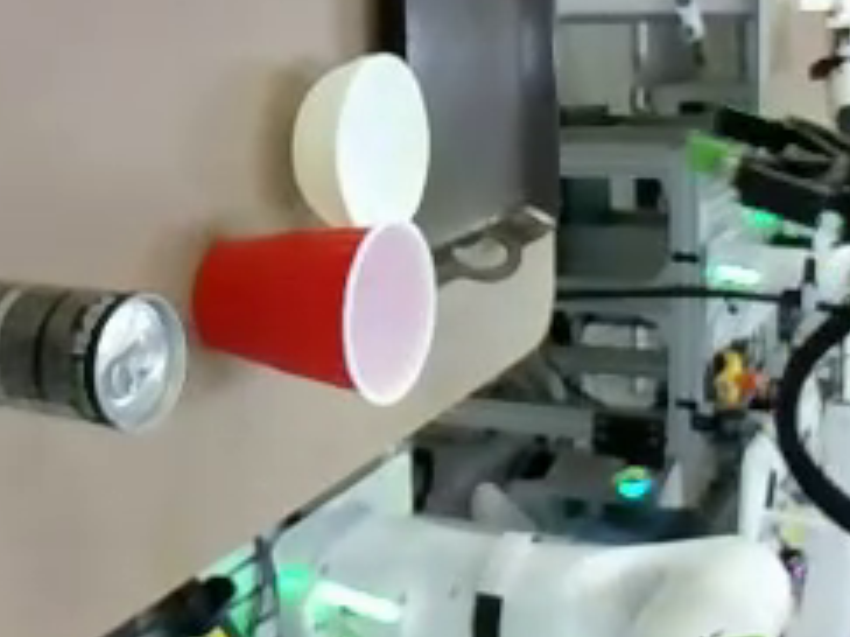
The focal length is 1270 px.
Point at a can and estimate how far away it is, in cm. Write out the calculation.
Pixel: (99, 355)
Opposite edges: (38, 409), (50, 287)
Apparent size = √((50 - 38)² + (409 - 287)²) = 123 px
True size ≈ 5.1 cm
Distance from the camera = focal length · true size / apparent size = 1270 · 5.1 / 123 = 52.7 cm
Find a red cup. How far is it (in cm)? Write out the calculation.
Pixel: (334, 309)
Opposite edges: (314, 229), (314, 379)
Apparent size = 379 - 229 = 150 px
True size ≈ 8.7 cm
Distance from the camera = focal length · true size / apparent size = 1270 · 8.7 / 150 = 73.7 cm
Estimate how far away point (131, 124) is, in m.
0.721
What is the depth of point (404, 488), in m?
1.437
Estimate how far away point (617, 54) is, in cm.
420.1
